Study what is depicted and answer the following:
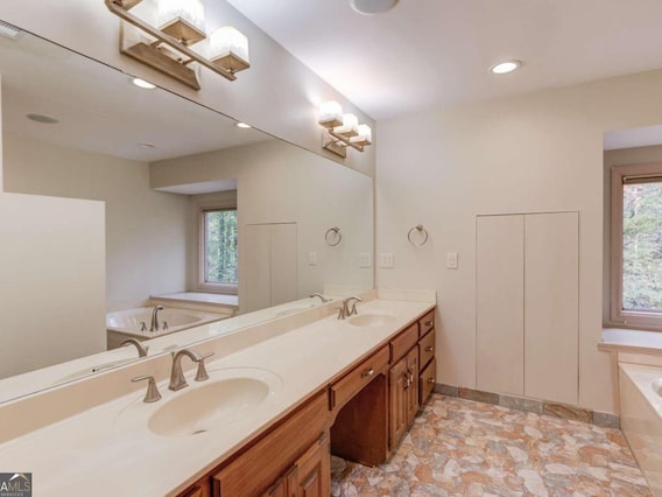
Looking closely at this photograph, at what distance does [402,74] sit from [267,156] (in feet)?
3.43

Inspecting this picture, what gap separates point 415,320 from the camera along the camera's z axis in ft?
7.66

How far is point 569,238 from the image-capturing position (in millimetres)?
2404

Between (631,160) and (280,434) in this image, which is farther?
(631,160)

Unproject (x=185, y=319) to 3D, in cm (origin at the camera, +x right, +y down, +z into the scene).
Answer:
(-64, 31, 154)

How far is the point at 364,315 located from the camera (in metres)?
2.47

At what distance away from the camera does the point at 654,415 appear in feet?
5.59

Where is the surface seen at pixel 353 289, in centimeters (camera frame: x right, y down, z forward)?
(18, 32, 273)

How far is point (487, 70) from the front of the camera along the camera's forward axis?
2169 mm

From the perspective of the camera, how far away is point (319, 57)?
2.02 metres

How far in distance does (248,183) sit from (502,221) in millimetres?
1871

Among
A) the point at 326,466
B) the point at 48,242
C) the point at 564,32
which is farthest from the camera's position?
the point at 564,32

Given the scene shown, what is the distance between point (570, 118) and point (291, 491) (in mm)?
2741

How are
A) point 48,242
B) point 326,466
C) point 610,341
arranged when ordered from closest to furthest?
point 48,242, point 326,466, point 610,341

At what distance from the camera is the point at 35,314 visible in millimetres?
1020

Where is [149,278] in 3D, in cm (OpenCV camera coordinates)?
(-73, 12, 141)

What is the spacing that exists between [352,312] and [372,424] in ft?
2.43

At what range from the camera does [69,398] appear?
1025mm

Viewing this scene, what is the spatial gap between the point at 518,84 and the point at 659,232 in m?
1.63

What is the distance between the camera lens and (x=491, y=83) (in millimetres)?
2342

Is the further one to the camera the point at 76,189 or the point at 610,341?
the point at 610,341

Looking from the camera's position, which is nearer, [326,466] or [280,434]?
[280,434]

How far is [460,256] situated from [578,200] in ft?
2.80
